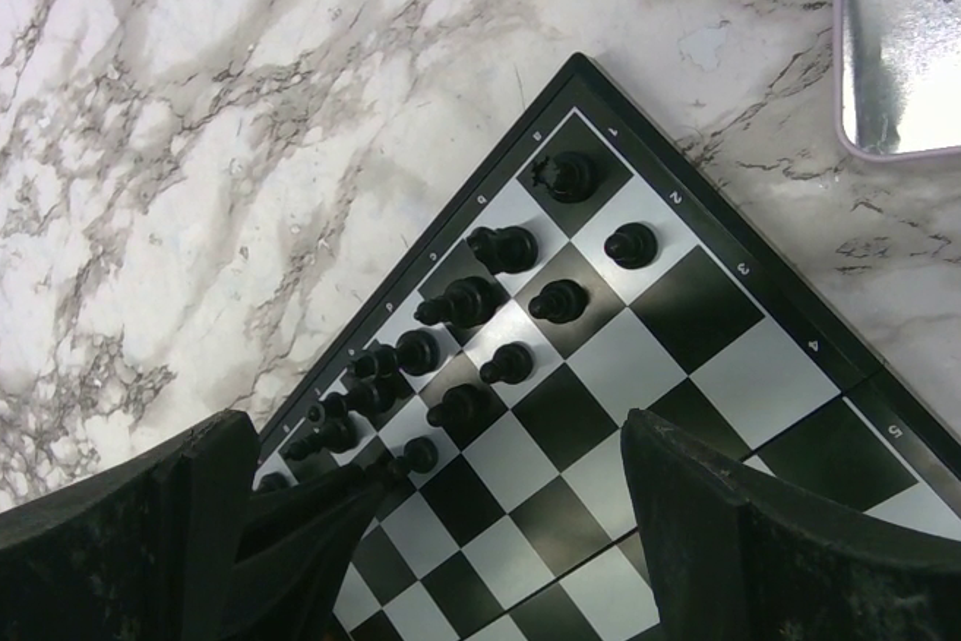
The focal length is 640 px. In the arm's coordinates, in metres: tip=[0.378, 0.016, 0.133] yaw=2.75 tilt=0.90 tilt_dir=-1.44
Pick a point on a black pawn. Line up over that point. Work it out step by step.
Black pawn: pixel (560, 303)
Going straight down, the gripper lands at: (591, 365)
Error right in the image: about -0.007 m
Error up in the image: about 0.023 m
Image right, in the arm's axes = (cos(yaw), sin(yaw)) = (cos(2.75), sin(2.75)) = (-0.924, 0.382)
Image up, in the arm's axes = (-sin(yaw), cos(yaw)) = (-0.382, -0.924)
Move = error right * image right + error up * image up = -0.007 * (-0.924, 0.382) + 0.023 * (-0.382, -0.924) = (-0.002, -0.024) m
Goal = tip + move = (0.378, 0.016) + (-0.002, -0.024) = (0.376, -0.008) m
Distance to move = sqrt((-0.002)^2 + (-0.024)^2) = 0.024 m
Lined up before the move (within 0.02 m)? 0.024 >= 0.02, so no
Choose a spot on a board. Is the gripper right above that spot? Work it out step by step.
Board: pixel (495, 599)
Going straight down, the gripper lands at: (591, 365)
Error right in the image: about -0.043 m
Error up in the image: about -0.105 m
Image right, in the arm's axes = (cos(yaw), sin(yaw)) = (cos(2.75), sin(2.75)) = (-0.924, 0.382)
Image up, in the arm's axes = (-sin(yaw), cos(yaw)) = (-0.382, -0.924)
Move = error right * image right + error up * image up = -0.043 * (-0.924, 0.382) + (-0.105) * (-0.382, -0.924) = (0.080, 0.081) m
Goal = tip + move = (0.378, 0.016) + (0.080, 0.081) = (0.458, 0.097) m
Distance to move = sqrt(0.080^2 + 0.081^2) = 0.114 m
Lined up (within 0.02 m)? 0.114 >= 0.02, so no
